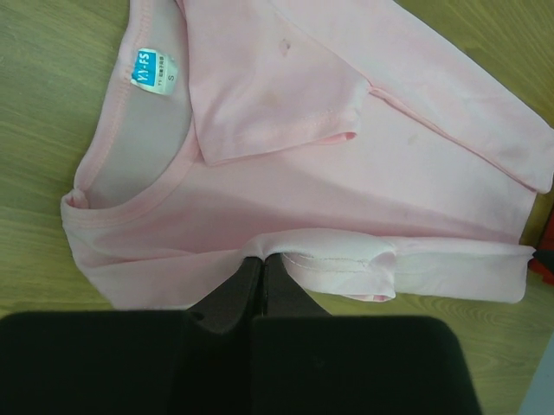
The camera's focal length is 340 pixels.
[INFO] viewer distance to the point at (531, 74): 43.1 centimeters.
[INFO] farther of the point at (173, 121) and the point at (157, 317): The point at (173, 121).
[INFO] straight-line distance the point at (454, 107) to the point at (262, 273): 35.4 centimeters.
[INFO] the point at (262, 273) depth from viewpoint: 11.3 centimeters.
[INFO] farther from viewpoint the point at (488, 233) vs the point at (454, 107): The point at (488, 233).
